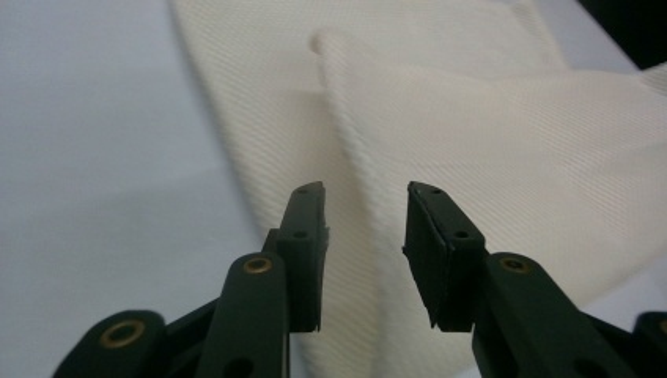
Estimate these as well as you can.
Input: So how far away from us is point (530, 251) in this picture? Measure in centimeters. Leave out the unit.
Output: 20.6
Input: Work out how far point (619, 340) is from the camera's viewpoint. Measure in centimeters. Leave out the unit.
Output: 5.9
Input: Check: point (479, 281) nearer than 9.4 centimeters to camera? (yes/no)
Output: yes
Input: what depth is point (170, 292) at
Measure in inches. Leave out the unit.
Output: 5.6
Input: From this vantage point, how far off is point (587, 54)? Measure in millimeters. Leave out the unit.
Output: 474
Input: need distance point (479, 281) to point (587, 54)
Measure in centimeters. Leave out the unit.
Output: 55.7
